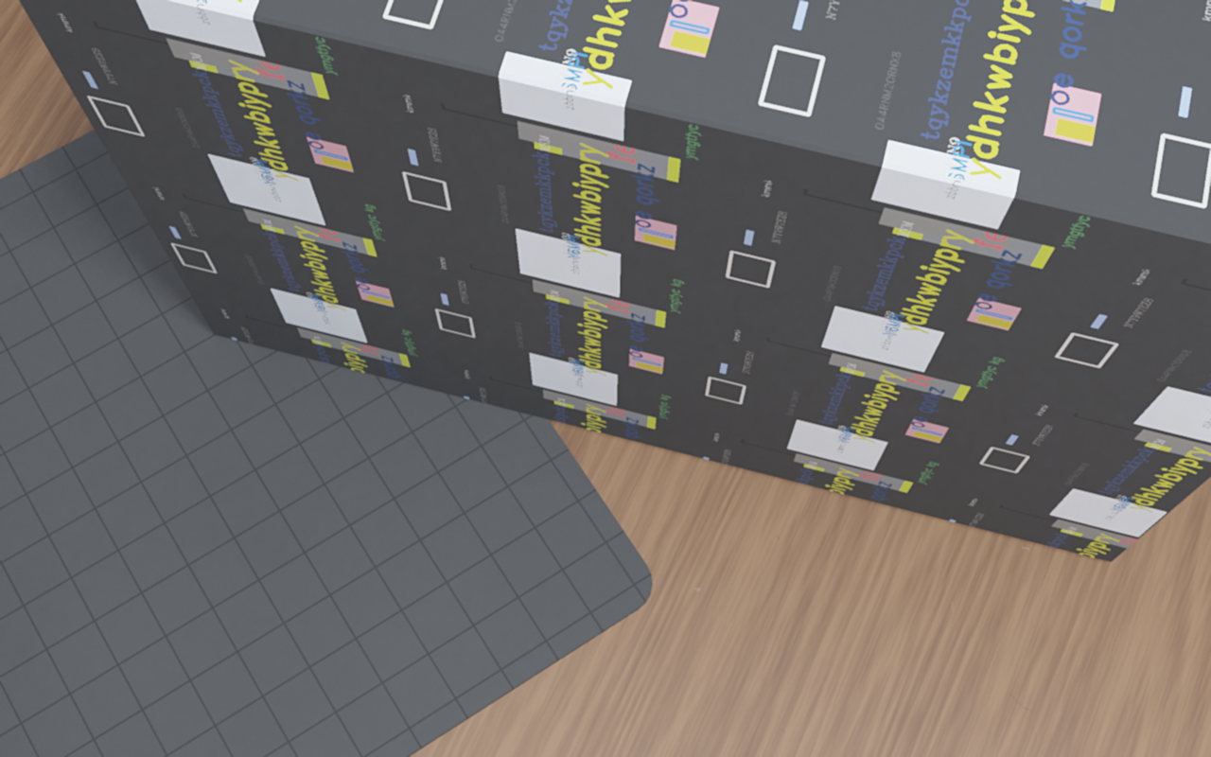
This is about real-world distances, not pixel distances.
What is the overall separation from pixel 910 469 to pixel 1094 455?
59 millimetres

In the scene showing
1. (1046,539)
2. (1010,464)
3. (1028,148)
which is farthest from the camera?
(1046,539)

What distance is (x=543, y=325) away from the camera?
0.426m

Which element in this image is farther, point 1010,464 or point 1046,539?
point 1046,539

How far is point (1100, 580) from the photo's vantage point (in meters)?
0.480

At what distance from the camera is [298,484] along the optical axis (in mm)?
489

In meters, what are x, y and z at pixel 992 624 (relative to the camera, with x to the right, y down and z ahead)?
(0.116, 0.074, 0.475)

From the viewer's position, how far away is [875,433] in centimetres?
43.5

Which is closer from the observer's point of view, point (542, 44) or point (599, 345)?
point (542, 44)

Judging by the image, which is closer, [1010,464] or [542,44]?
[542,44]

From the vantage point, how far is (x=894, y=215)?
322 millimetres

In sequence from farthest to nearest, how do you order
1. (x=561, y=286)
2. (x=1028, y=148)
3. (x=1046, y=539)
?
1. (x=1046, y=539)
2. (x=561, y=286)
3. (x=1028, y=148)

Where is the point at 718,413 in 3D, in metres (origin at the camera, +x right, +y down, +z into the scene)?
(0.032, 0.010, 0.452)

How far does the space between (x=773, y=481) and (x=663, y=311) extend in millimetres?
113

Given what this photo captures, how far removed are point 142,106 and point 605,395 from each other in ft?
0.521

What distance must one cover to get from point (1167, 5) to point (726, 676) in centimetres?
23.5

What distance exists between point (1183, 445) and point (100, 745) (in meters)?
0.311

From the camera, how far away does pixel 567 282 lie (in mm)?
396

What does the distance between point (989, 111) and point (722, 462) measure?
0.199 metres

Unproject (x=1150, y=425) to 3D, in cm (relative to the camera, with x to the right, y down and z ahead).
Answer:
(13.2, 1.1, 38.2)

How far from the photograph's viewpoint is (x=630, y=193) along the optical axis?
1.128 feet

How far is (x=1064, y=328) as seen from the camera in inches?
13.71

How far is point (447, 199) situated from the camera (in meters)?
0.370
